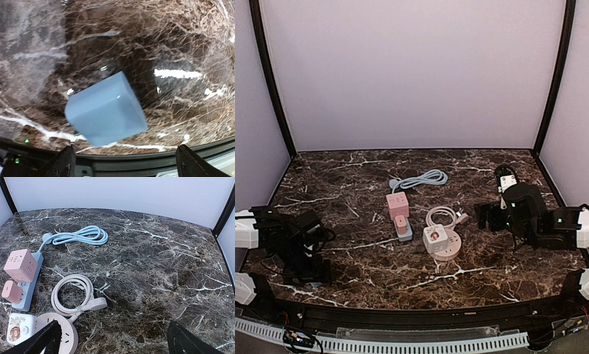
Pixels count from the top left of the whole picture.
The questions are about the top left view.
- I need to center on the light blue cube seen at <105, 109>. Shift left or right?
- Confirmed: left.
